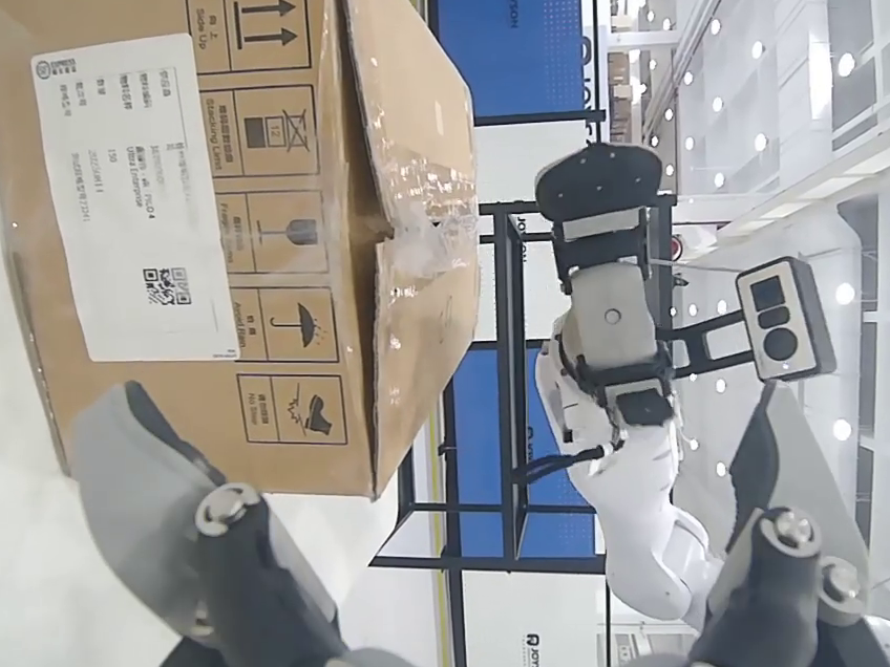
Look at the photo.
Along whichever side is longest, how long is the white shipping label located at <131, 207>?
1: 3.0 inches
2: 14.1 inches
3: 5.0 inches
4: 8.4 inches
3
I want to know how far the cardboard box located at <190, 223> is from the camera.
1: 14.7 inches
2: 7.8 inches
2
